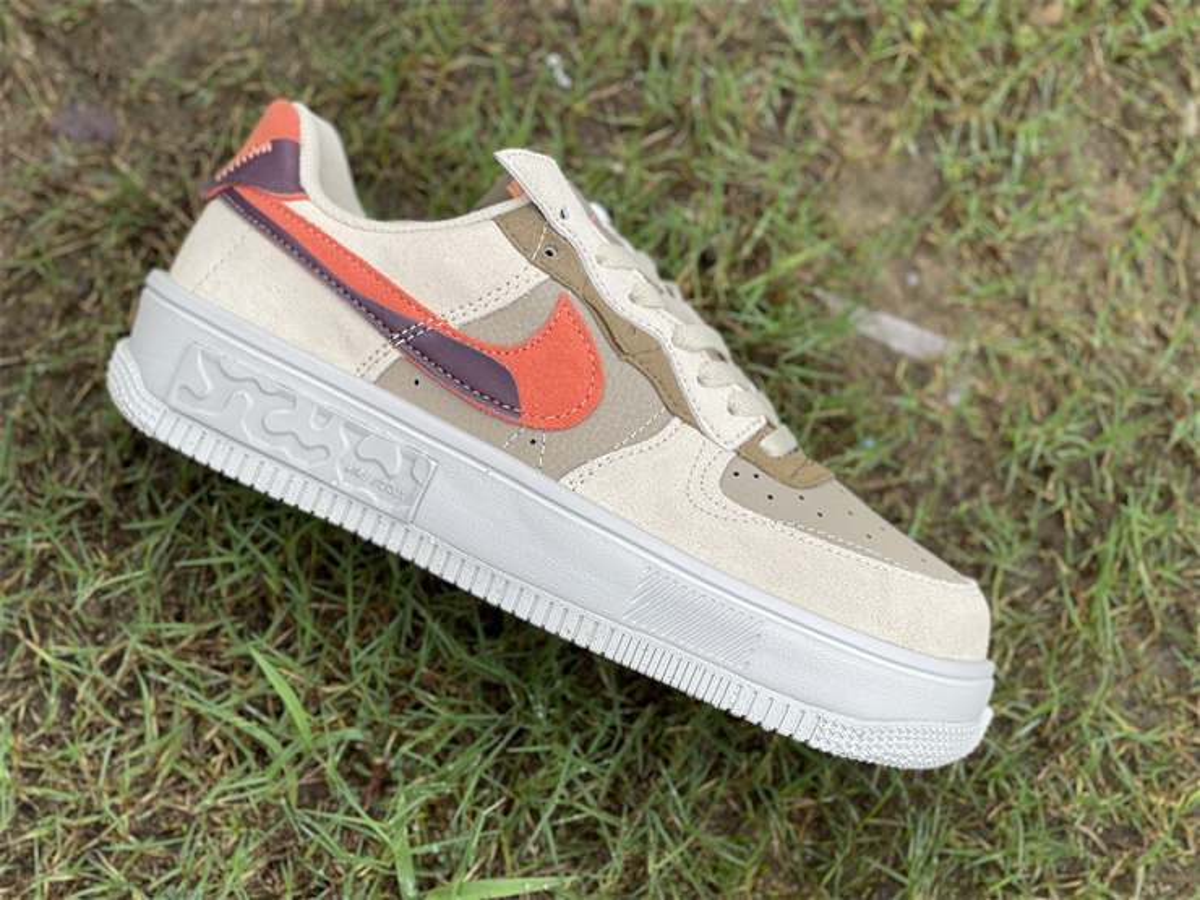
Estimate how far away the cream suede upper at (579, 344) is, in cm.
66.0
